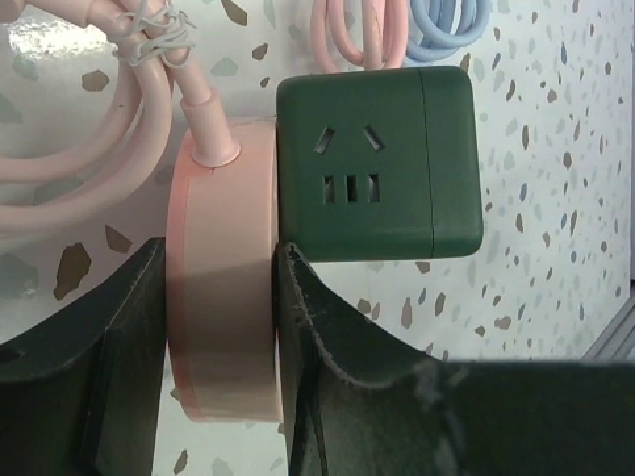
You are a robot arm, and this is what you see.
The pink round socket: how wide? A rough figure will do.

1 inch

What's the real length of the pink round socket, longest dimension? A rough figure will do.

3 inches

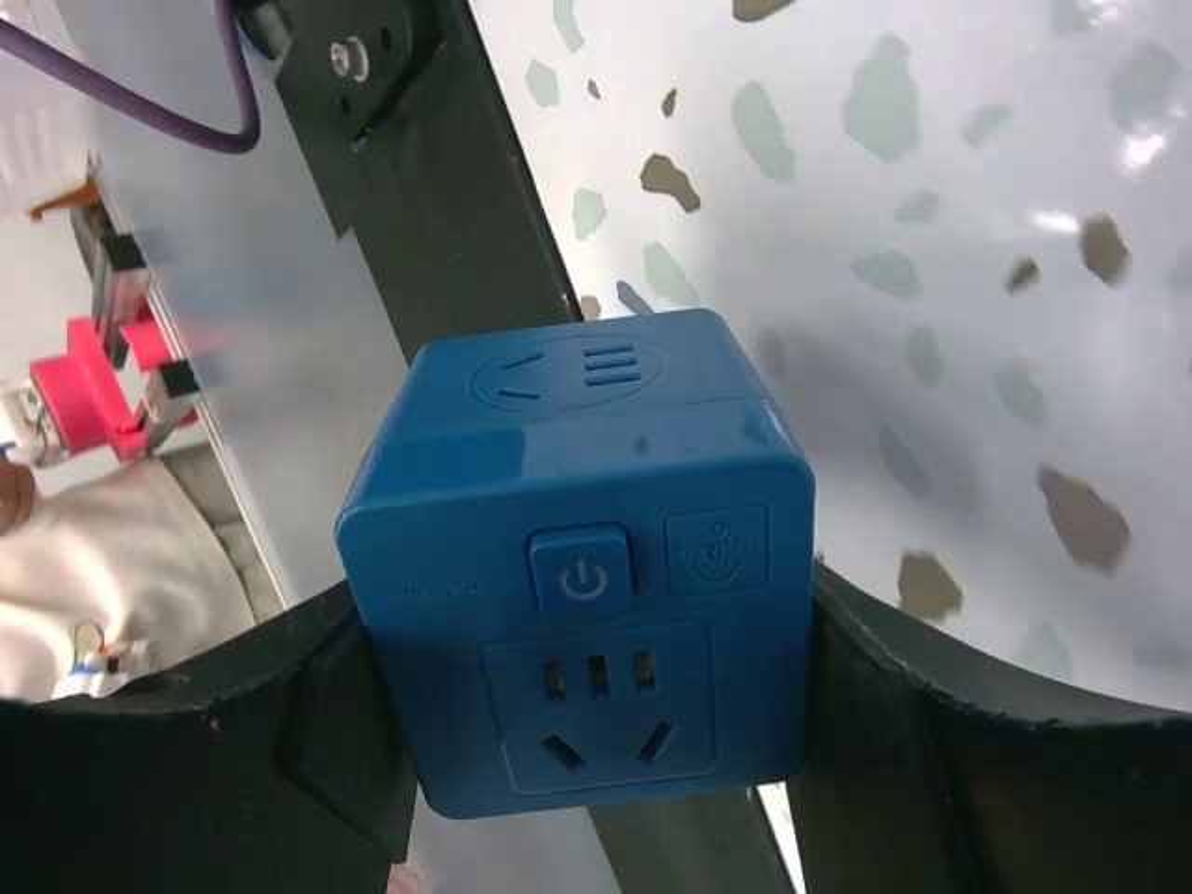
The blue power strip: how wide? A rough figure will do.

2 inches

